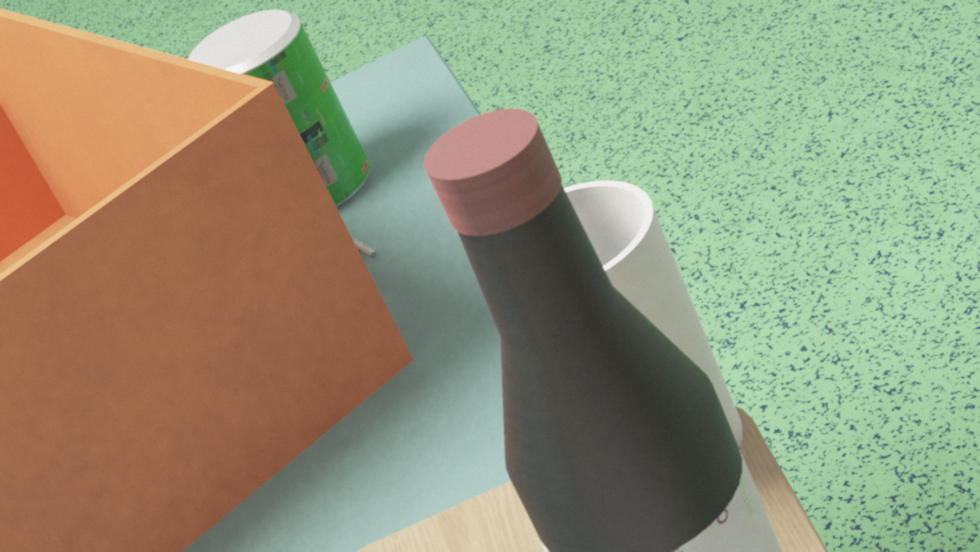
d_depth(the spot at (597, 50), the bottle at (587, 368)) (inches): 84.4
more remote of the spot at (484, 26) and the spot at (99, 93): spot at (484, 26)
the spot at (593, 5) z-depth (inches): 108.7
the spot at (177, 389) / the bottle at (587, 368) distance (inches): 18.4
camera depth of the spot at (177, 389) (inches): 36.9
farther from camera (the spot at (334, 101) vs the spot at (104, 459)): spot at (334, 101)
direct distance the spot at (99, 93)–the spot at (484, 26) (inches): 69.4
